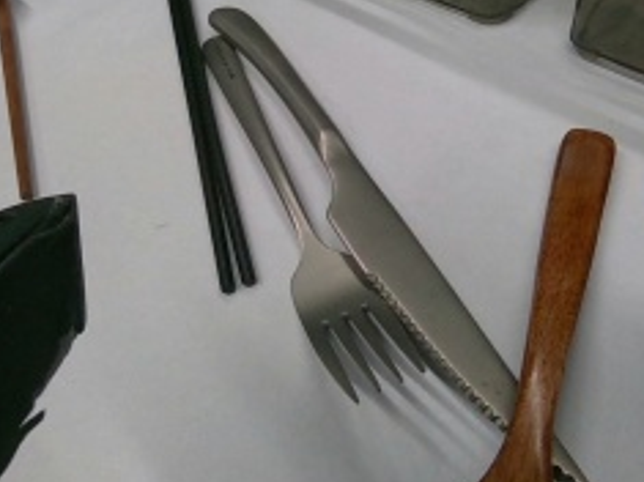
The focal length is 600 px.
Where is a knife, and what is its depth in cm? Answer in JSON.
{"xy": [406, 277], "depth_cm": 16.9}
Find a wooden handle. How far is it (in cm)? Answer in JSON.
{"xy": [582, 193], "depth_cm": 17.5}
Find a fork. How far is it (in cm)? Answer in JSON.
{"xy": [341, 308], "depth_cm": 16.8}
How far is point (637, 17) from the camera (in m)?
0.196
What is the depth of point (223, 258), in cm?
18.9
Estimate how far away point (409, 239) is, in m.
0.178
